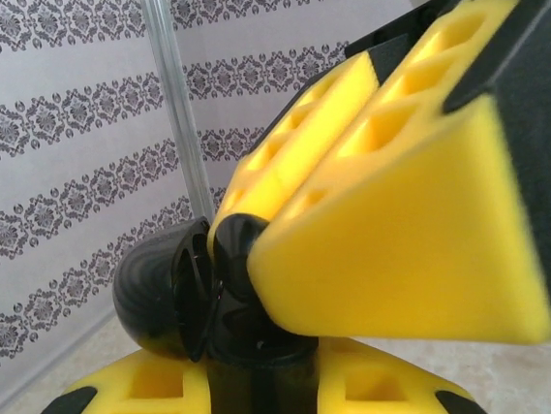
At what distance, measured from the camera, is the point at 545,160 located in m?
0.04

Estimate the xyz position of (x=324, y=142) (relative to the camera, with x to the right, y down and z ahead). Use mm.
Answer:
(11, -14, 86)

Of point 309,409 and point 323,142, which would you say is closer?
point 309,409

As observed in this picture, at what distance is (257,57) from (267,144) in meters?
0.65

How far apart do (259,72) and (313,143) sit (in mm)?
660

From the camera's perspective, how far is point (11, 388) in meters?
0.53

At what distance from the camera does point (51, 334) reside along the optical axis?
0.59 metres

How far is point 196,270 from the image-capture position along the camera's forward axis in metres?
0.07

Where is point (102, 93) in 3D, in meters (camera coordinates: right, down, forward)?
(-0.300, -0.196, 0.648)

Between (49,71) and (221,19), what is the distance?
0.996 feet

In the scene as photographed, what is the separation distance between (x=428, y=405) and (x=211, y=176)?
0.82 metres

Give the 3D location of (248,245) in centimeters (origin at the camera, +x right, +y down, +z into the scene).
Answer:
(-0.5, 0.6, 6.3)

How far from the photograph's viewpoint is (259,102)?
0.73 metres

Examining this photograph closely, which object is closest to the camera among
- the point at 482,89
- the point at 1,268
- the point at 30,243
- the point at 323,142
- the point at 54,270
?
the point at 482,89

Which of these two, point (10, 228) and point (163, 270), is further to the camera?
point (10, 228)

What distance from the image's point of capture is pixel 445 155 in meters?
0.04

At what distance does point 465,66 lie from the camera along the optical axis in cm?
5.1

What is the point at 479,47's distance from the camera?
2.02 inches

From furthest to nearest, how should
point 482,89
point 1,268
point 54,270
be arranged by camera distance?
point 54,270 → point 1,268 → point 482,89

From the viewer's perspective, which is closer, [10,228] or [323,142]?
[323,142]

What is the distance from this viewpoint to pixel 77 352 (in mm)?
580

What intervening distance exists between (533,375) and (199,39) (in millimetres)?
731

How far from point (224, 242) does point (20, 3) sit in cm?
64.5
